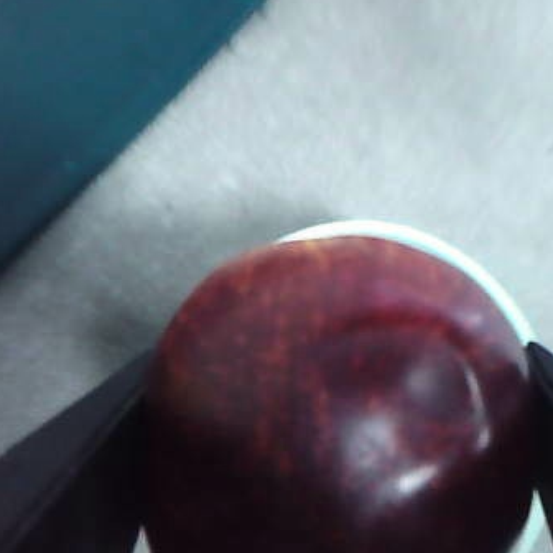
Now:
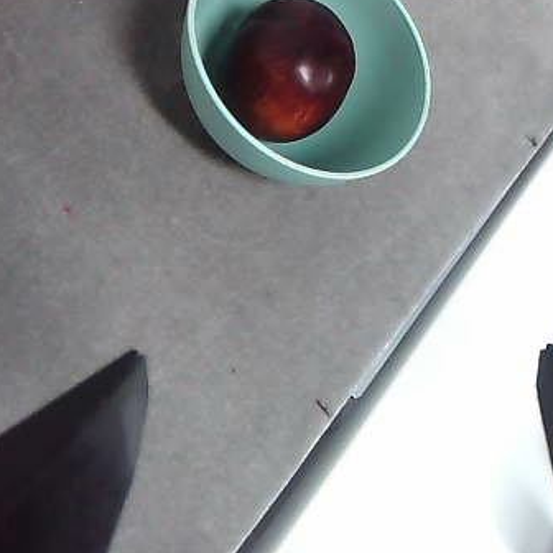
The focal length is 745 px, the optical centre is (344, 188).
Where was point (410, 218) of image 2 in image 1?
out of view
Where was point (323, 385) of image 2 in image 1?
out of view
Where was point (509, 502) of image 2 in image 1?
out of view
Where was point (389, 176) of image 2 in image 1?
hidden
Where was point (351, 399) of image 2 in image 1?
out of view
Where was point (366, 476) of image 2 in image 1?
out of view
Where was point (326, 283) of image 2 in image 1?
out of view
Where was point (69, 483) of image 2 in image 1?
on the gripper
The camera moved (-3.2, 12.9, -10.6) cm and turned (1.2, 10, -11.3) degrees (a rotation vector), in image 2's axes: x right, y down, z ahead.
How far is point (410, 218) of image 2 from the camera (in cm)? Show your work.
Match in image 1: out of view, so can't triangulate
Depth by eye ≈ 39.9 cm
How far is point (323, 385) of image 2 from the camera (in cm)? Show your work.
Match in image 1: out of view, so can't triangulate
Depth by eye ≈ 34.3 cm
